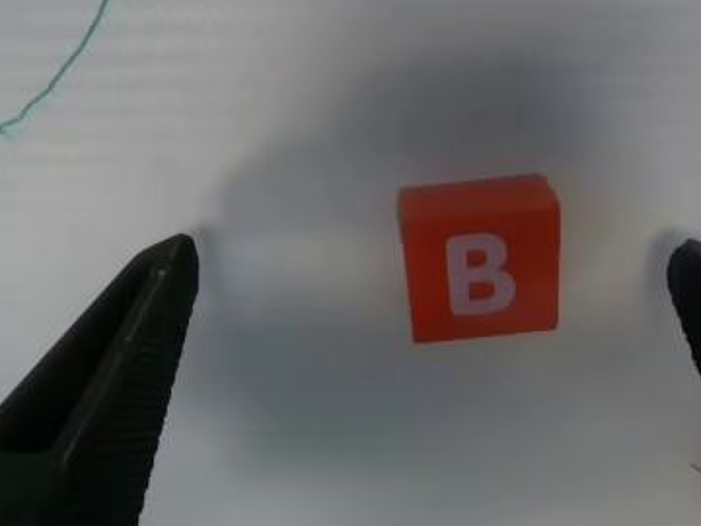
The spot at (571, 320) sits 14 centimetres from the camera.
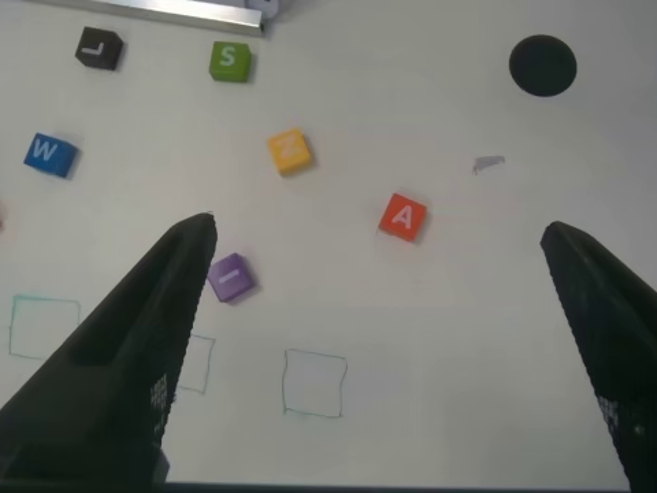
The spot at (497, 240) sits 37 centimetres from the camera.
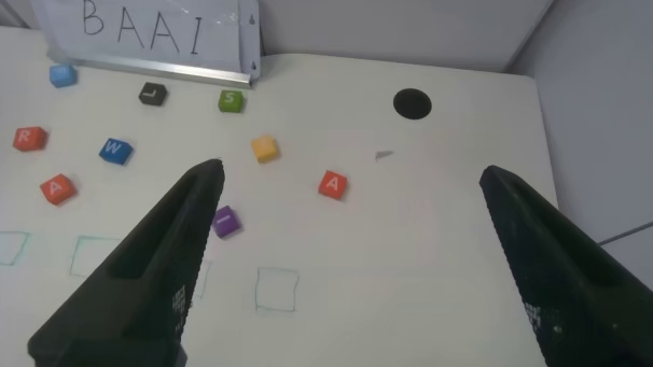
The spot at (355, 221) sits 46 centimetres from the camera.
